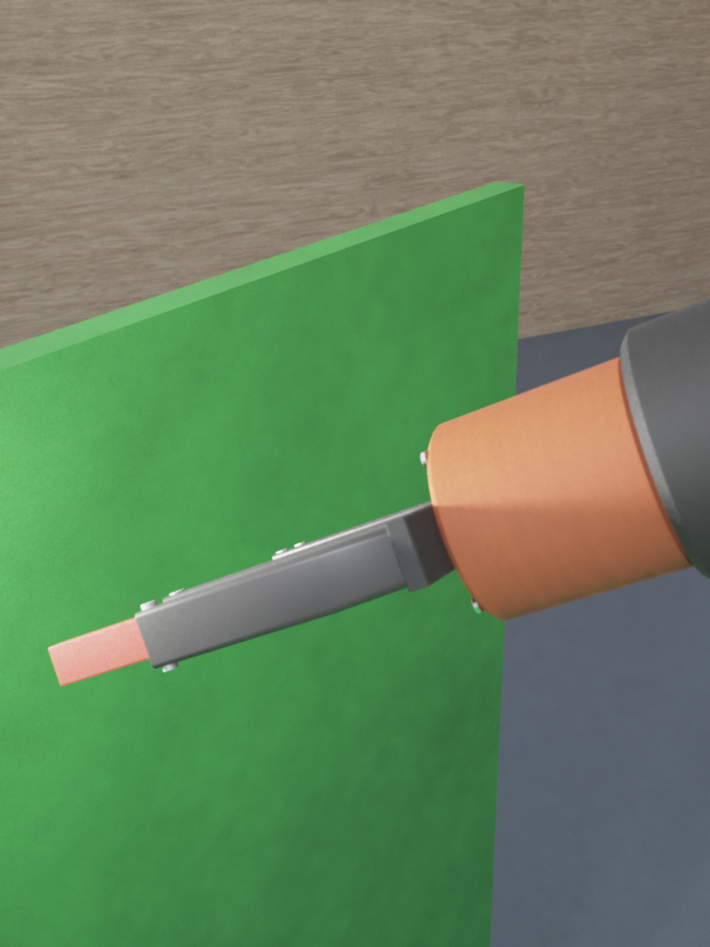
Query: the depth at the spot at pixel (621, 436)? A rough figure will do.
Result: Around 0.3 m.
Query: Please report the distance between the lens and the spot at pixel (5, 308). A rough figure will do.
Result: Around 3.1 m.
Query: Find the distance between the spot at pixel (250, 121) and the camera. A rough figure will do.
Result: Around 3.2 m.
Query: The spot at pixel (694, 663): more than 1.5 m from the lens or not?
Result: Yes.
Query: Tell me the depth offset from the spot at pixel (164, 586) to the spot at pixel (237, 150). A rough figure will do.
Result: Around 2.7 m.
